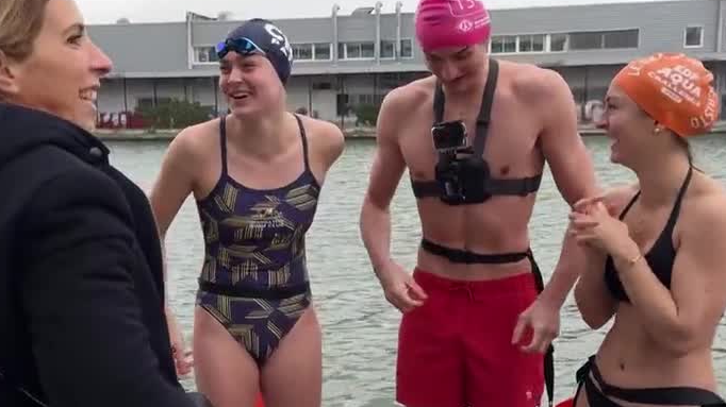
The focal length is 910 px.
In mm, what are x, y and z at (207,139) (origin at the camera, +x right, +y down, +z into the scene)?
(-565, -230, 3288)

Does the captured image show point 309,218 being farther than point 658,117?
Yes

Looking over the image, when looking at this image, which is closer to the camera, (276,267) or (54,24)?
(54,24)

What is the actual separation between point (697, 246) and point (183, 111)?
169 ft

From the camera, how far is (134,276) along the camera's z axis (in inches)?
57.4

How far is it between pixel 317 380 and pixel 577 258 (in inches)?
40.6

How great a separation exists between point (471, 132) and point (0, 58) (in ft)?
6.95

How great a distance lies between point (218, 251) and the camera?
3289 millimetres

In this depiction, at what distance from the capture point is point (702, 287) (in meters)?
2.41

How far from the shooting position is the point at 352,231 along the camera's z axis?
15703 millimetres

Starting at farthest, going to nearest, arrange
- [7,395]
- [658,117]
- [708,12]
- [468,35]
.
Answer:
1. [708,12]
2. [468,35]
3. [658,117]
4. [7,395]

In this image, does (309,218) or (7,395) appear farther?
(309,218)

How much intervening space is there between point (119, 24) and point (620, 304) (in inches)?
2320

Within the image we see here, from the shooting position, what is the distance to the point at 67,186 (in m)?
1.36

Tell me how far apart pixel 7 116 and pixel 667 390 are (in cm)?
187

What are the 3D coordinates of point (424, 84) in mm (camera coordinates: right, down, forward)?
(235, -460, 3571)

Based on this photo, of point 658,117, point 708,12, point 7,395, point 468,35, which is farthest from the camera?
point 708,12

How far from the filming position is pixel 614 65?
52.1 m

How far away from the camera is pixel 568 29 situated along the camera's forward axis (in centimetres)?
5289

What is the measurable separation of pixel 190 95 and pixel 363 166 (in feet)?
98.6

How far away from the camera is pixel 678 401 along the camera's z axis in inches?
97.6

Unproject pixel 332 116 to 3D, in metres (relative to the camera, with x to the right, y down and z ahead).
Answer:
(-1.91, -5.41, 56.99)

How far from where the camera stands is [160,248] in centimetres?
166
